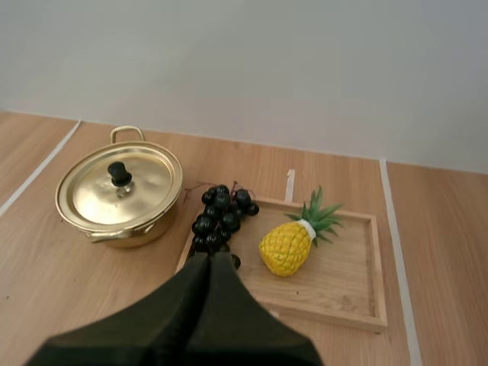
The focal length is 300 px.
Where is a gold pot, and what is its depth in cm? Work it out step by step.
Position in the image: (119, 194)
Opposite edges: (87, 236), (162, 146)
Span in the image = sqrt((162 - 87)^2 + (236 - 146)^2) = 117 px
Physical span: about 16.8 cm
Distance from the camera = focal length * physical span / span in the image = 300 * 16.8 / 117 = 43.1 cm
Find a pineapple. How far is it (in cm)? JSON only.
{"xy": [285, 245], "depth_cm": 35.6}
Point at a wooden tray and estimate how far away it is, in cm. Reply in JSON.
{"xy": [336, 289], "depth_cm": 37.9}
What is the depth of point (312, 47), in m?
0.421
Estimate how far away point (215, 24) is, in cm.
42.2
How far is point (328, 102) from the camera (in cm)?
48.2
